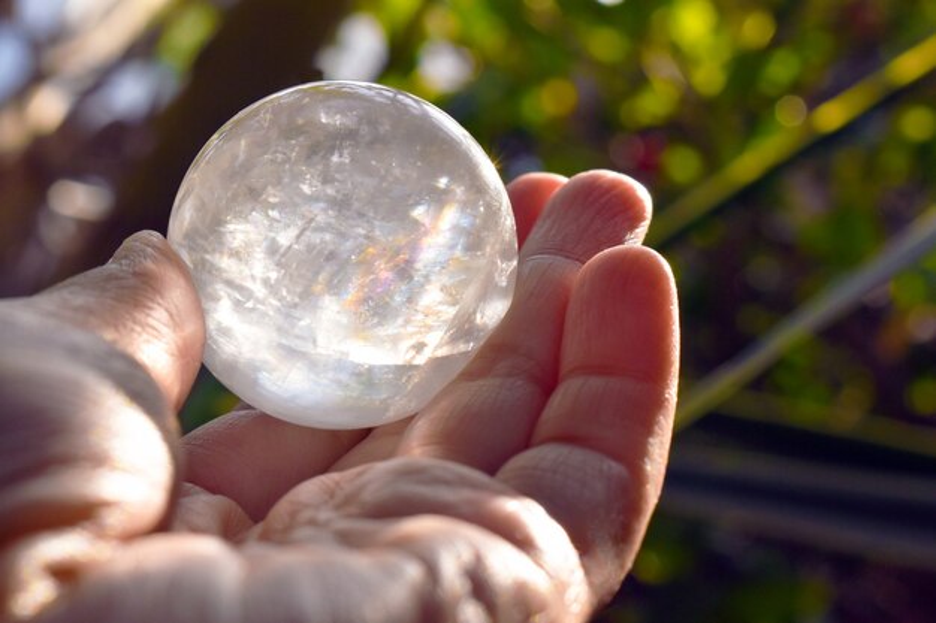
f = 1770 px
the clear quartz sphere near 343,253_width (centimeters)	5.5
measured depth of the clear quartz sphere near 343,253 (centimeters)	27.8
